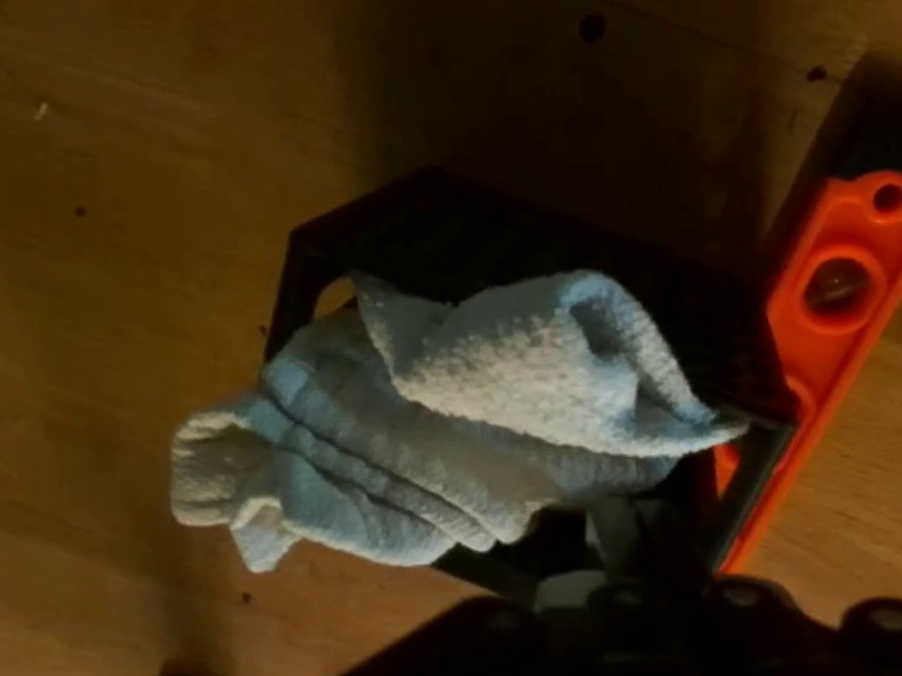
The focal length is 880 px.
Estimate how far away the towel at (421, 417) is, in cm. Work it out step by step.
Physical size ≈ 13.3 cm
Opposite edges: (179, 427), (711, 407)
Size in pixels = sqrt((711 - 179)^2 + (427 - 407)^2) = 532 px
Depth = focal length * physical size / size in pixels = 880 * 13.3 / 532 = 22.0 cm
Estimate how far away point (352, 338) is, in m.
0.240
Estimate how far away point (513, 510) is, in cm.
23.2
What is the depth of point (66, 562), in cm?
46.7
